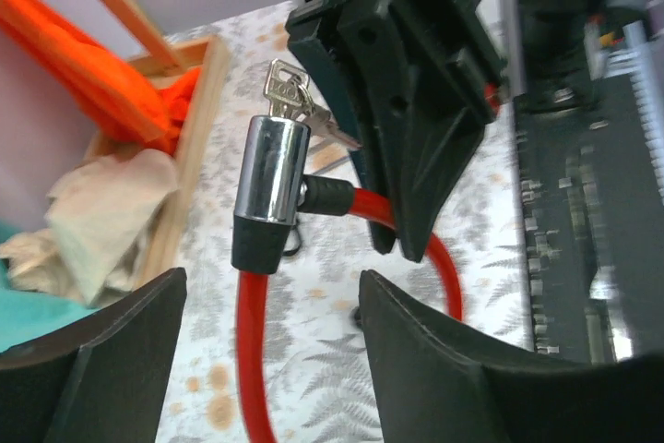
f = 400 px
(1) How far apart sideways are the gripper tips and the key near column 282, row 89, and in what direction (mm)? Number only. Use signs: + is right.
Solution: 4
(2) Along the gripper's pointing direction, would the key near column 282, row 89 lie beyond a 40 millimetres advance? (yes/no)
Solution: yes
